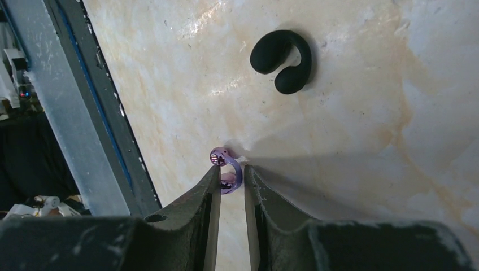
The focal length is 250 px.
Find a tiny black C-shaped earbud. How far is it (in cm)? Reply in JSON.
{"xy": [271, 49], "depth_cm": 10.1}
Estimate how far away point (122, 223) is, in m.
0.03
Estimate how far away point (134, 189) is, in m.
0.33
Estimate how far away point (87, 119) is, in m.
0.37
